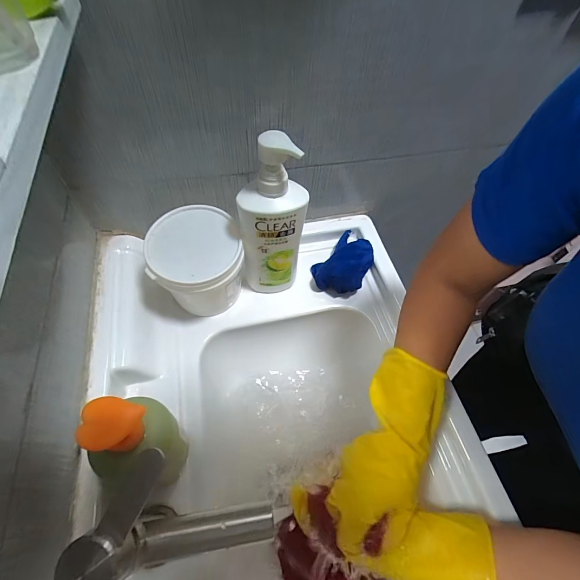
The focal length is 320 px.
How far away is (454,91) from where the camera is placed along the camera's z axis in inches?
17.58

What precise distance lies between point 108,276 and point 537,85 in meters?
0.681

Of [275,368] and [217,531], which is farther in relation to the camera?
[275,368]

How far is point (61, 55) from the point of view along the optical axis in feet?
0.702

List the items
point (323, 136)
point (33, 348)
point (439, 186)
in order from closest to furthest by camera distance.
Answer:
1. point (33, 348)
2. point (323, 136)
3. point (439, 186)

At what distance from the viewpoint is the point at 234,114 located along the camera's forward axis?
0.396m

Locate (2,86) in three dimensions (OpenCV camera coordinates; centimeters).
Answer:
(-15.2, -10.8, 16.9)

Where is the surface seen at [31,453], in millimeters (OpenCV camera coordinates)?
(-221, 140, 273)

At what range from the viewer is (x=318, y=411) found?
20.99 inches

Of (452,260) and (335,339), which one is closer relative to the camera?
(452,260)

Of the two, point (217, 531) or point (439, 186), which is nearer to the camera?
point (217, 531)

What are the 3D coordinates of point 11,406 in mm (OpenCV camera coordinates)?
(-228, 95, 261)

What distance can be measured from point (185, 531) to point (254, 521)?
56 millimetres

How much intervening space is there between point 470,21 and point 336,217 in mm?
307

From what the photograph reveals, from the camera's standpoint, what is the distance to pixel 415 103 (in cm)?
45.0

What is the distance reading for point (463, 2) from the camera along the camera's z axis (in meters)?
0.359

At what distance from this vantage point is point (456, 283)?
13.31 inches

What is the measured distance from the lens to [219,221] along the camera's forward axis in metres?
0.441

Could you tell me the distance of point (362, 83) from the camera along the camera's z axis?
1.339ft

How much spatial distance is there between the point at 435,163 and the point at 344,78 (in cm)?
23.9

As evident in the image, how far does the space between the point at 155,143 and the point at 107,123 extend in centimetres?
5.2

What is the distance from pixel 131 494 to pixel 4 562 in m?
0.099

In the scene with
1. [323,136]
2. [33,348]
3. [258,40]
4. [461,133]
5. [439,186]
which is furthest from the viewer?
[439,186]
